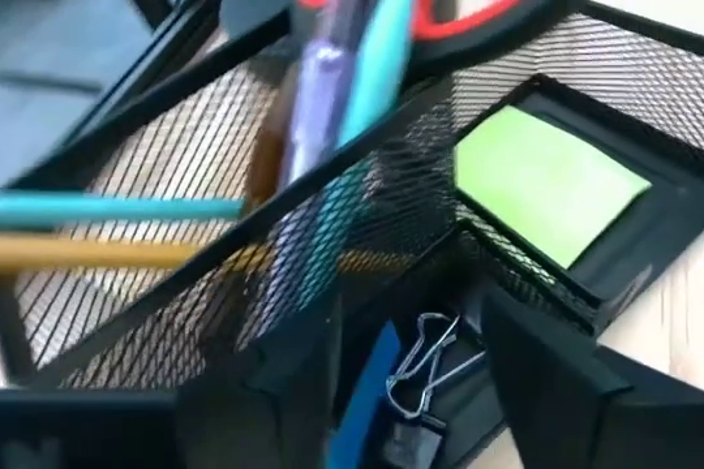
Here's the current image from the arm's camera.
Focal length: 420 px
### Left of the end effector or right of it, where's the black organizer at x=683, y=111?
right

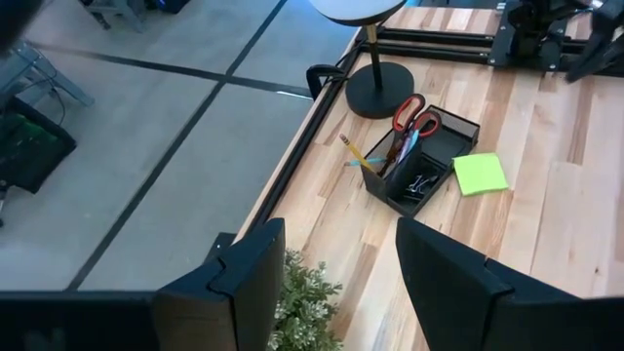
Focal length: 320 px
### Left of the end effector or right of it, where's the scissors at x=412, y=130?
right

